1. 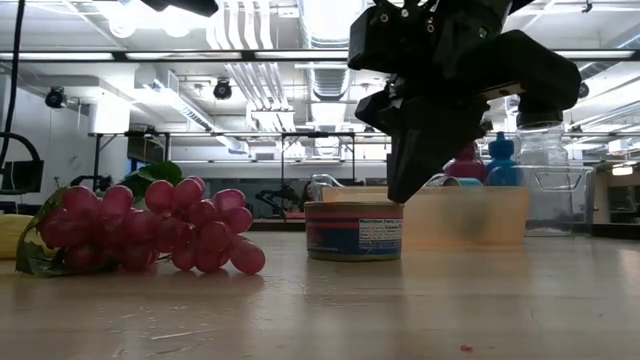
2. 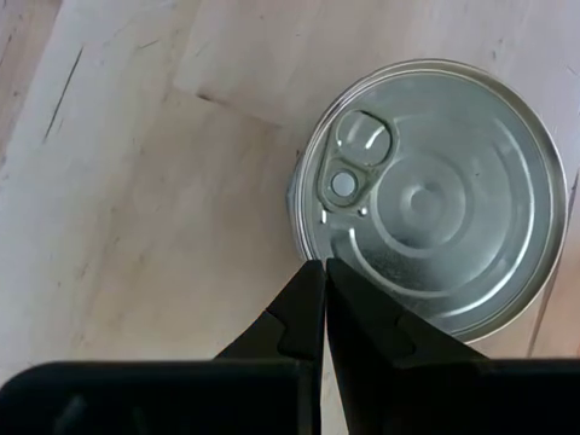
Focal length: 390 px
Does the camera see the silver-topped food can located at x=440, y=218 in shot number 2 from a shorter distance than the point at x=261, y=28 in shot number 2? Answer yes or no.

Yes.

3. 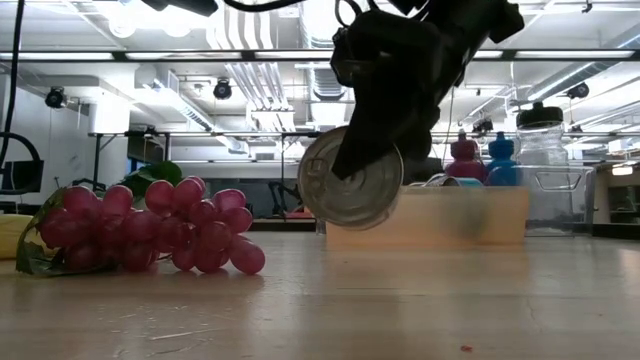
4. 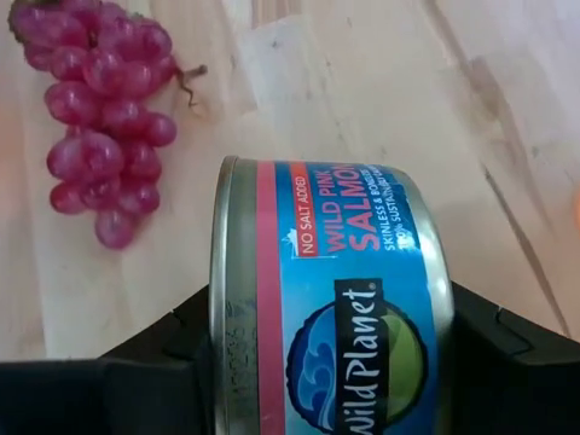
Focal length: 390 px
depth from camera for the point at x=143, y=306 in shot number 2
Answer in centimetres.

14.6 cm.

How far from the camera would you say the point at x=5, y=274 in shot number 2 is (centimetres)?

13.9 cm.

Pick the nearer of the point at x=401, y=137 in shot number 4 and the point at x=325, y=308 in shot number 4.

The point at x=325, y=308 in shot number 4.

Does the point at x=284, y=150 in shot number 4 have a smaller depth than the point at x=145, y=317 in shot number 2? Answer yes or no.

No.

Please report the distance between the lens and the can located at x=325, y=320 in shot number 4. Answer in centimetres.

6.8 cm.

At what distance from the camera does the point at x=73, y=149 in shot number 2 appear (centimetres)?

14.2 cm.

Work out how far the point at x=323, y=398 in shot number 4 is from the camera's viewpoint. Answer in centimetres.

6.8 cm.

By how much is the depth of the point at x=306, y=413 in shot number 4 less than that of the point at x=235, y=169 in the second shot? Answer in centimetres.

8.2 cm.

